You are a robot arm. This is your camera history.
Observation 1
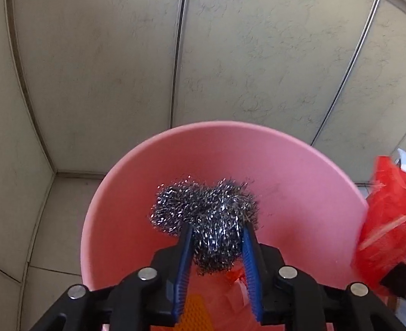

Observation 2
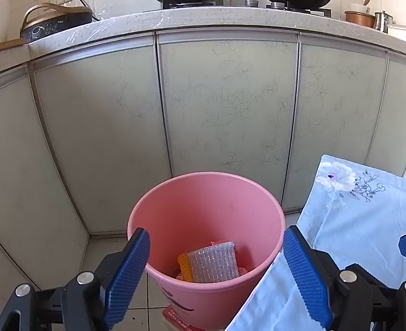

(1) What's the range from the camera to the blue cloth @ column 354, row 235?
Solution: ~0.279 m.
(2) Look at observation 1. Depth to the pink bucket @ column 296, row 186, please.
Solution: ~0.227 m.
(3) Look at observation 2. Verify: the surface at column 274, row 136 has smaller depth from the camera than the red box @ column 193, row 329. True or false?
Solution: False.
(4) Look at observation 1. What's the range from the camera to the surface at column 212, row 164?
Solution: ~0.233 m.
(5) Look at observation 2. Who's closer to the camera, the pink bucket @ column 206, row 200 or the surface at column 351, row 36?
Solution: The pink bucket @ column 206, row 200.
